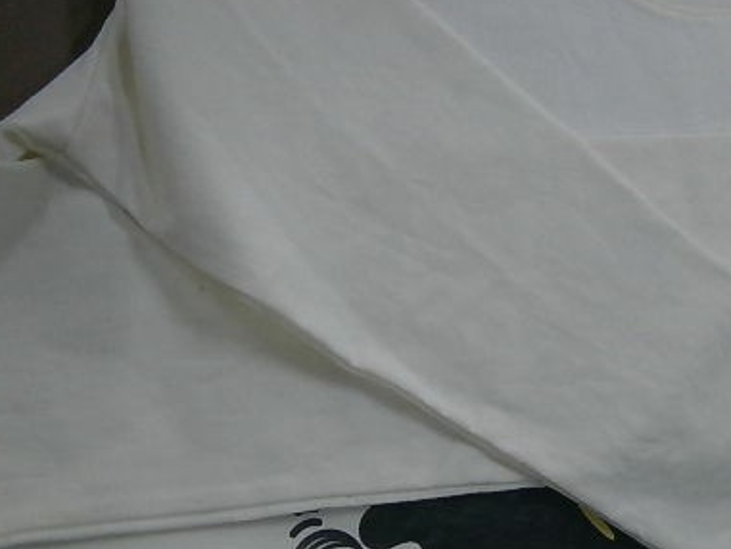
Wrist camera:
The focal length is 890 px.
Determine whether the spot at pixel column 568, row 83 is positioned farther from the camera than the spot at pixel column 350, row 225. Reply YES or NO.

YES

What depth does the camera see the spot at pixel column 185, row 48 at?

roughly 0.320 metres

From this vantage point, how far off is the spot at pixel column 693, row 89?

roughly 0.414 metres

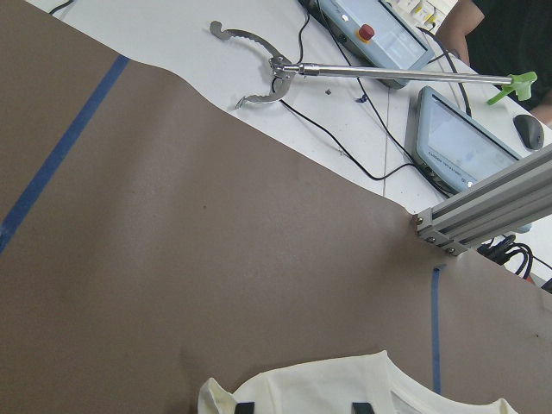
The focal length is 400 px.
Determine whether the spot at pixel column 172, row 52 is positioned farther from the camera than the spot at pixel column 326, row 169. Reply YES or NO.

YES

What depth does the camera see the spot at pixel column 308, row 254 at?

roughly 0.385 metres

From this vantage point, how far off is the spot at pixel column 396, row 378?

roughly 0.371 metres

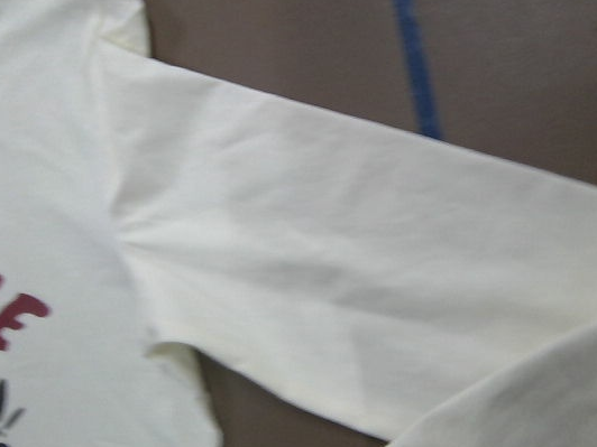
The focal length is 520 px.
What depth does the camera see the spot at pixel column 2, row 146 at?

roughly 0.348 metres

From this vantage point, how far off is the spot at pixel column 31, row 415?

roughly 0.326 metres

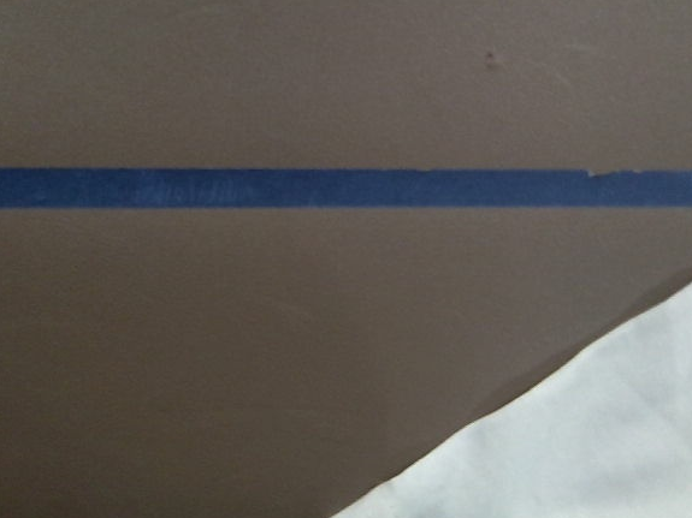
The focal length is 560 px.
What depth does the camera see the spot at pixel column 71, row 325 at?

roughly 0.138 metres

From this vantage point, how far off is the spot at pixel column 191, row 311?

roughly 0.141 metres

